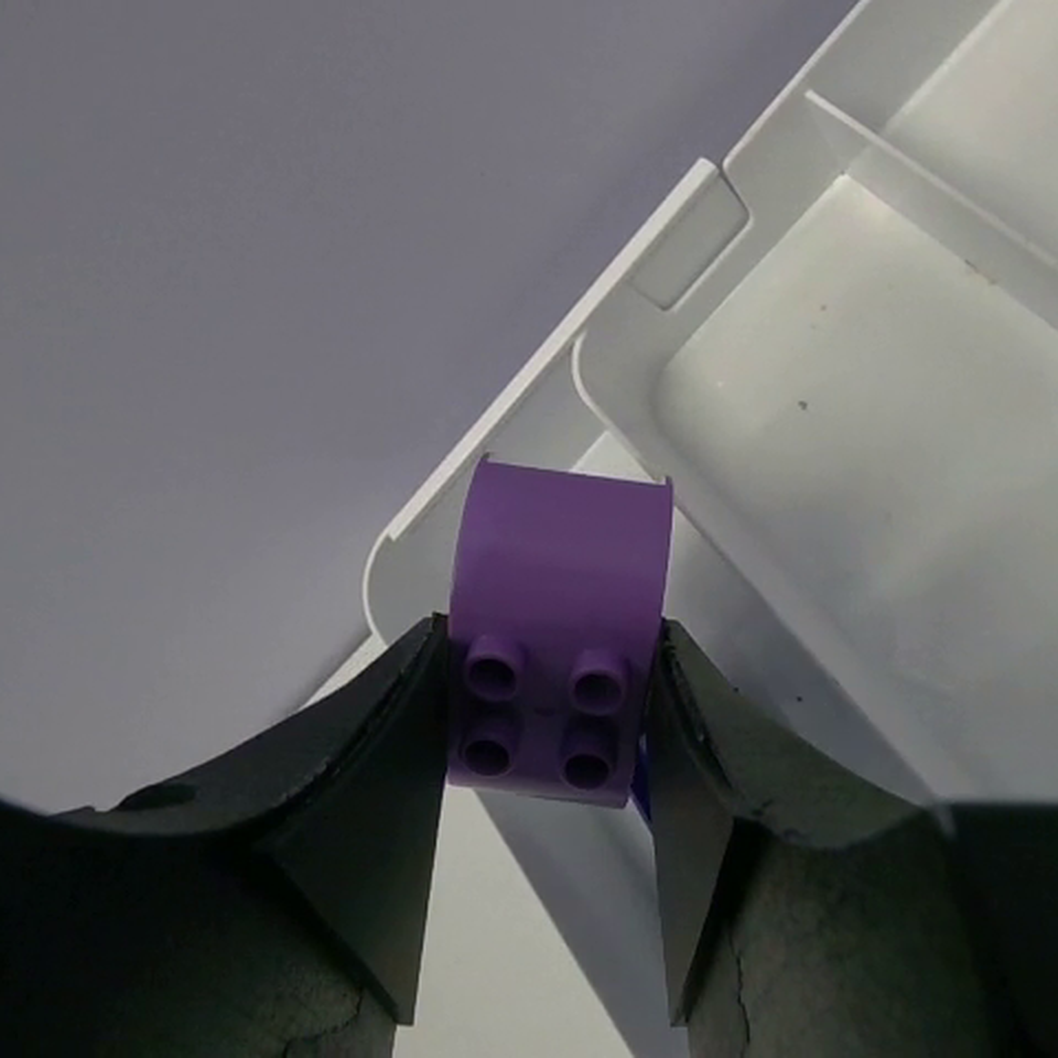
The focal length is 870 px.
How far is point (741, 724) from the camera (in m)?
0.097
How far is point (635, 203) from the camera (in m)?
0.206
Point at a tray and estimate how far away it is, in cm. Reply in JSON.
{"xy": [940, 463], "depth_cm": 18.8}
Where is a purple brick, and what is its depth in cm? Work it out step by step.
Pixel: (558, 629)
Edges: (531, 794), (574, 475)
Span in the image = √((574 - 531)² + (794 - 475)²) = 322 px
Physical span ≈ 5.2 cm
Distance from the camera = focal length × physical span / span in the image = 870 × 5.2 / 322 = 14.0 cm
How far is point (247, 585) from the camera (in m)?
0.237
